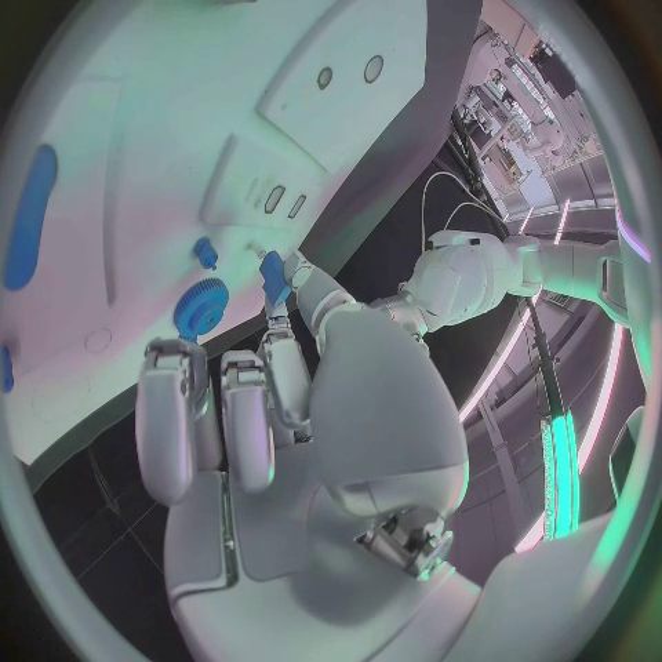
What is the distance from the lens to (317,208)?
219 millimetres

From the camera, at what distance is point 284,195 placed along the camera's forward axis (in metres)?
0.147

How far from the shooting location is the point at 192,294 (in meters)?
0.141

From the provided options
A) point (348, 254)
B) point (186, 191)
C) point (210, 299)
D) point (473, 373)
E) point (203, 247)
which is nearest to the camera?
point (186, 191)

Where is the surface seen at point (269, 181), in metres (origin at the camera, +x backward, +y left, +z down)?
(-0.121, 0.043, -0.092)

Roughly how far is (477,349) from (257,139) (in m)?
1.340

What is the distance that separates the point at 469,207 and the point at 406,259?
0.951 feet

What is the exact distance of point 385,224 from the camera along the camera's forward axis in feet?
1.899

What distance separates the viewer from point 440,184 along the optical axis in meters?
0.486

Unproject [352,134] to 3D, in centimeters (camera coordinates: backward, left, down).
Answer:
(-14.2, -2.7, -15.5)

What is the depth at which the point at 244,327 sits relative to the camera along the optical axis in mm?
327

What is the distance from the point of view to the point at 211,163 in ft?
0.264

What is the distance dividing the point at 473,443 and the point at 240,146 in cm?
330.1

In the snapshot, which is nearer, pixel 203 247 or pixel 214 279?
pixel 203 247

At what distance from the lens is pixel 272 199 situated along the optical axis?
139 mm

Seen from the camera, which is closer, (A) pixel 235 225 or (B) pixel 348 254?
(A) pixel 235 225

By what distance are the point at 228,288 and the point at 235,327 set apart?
0.107m

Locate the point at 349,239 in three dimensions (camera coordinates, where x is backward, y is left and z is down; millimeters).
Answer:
(-449, -62, -187)

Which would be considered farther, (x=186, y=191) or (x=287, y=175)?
(x=287, y=175)

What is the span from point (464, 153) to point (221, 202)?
0.734 metres

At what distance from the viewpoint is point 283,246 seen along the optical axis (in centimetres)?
22.9

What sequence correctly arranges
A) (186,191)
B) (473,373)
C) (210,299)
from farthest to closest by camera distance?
(473,373) → (210,299) → (186,191)

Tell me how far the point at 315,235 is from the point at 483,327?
1208 mm
